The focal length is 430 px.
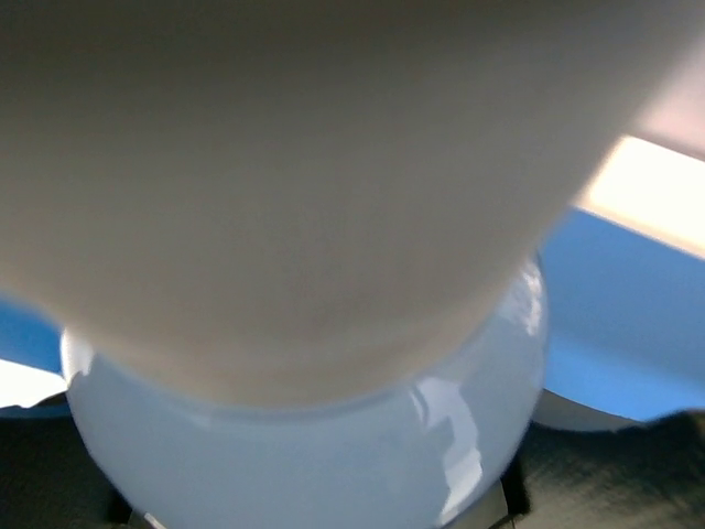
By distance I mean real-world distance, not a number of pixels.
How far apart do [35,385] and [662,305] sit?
31.5cm

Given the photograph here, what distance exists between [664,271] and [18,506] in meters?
0.29

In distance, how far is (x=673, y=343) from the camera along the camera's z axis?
22.6cm

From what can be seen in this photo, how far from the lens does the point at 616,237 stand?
246mm

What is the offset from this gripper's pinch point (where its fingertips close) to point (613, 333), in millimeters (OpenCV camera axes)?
(144, 17, 75)

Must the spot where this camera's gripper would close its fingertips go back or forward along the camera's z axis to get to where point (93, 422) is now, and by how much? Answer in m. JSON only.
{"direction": "back", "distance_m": 0.116}

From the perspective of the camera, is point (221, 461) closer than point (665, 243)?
Yes

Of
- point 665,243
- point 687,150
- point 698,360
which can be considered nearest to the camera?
point 698,360

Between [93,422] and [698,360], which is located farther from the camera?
[698,360]

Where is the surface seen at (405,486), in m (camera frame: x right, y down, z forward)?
(0.004, 0.015, 0.029)

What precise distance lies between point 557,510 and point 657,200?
0.30 m

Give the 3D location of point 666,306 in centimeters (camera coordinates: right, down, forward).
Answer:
(17.3, 2.2, 23.3)

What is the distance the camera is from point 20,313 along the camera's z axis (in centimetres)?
15.3

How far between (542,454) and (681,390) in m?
0.25

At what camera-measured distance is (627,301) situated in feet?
0.76

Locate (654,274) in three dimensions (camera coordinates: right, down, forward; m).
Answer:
(0.171, 0.004, 0.240)

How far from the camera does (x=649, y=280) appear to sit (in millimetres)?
238

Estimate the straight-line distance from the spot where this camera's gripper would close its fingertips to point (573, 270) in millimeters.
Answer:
155

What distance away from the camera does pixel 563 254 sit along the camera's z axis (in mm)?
239

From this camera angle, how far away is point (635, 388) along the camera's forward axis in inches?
8.45

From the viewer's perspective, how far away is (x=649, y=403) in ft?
0.70

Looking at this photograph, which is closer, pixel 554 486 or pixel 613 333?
pixel 554 486

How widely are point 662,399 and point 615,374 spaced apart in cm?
2.6

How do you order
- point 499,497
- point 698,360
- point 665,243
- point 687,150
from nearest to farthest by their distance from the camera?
point 499,497
point 698,360
point 665,243
point 687,150

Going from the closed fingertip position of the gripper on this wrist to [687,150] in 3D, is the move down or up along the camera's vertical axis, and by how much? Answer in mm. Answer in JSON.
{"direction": "up", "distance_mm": 95}

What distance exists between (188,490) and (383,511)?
14 millimetres

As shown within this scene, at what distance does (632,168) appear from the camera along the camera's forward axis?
0.27 metres
